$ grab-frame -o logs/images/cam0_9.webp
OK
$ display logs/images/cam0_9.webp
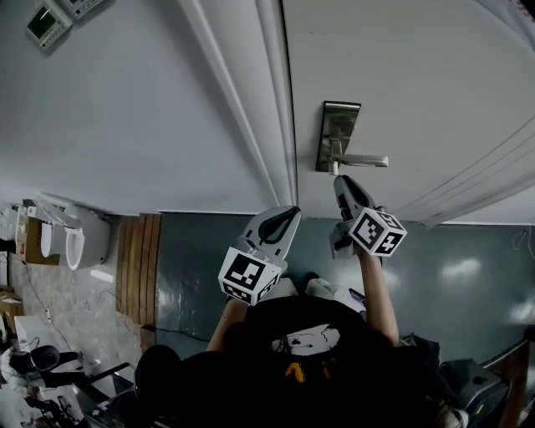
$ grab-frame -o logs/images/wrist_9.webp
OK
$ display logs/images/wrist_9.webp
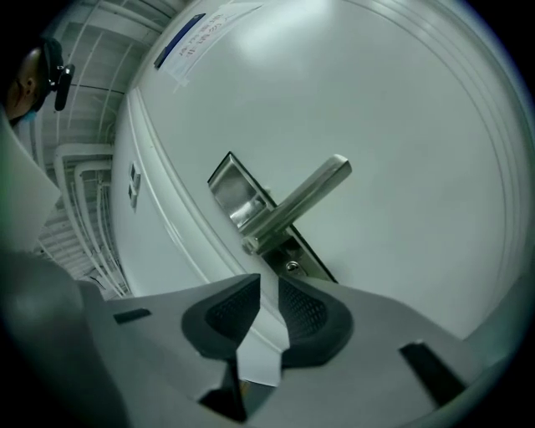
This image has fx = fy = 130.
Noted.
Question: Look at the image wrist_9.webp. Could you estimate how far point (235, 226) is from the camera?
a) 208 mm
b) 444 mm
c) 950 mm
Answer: a)

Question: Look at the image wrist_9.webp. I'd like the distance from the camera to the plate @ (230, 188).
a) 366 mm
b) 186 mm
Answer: b)

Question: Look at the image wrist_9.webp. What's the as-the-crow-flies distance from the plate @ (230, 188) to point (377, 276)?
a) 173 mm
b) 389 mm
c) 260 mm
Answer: c)

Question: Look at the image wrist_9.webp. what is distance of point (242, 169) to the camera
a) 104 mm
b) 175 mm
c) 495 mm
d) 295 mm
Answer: b)

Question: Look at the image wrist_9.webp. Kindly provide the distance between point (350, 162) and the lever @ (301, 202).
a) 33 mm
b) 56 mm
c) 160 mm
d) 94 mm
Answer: d)

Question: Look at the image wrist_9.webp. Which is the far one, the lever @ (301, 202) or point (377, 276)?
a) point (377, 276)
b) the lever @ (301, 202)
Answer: a)

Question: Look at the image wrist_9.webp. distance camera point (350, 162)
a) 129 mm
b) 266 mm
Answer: a)

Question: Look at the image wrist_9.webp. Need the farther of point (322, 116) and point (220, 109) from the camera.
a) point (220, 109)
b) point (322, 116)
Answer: a)

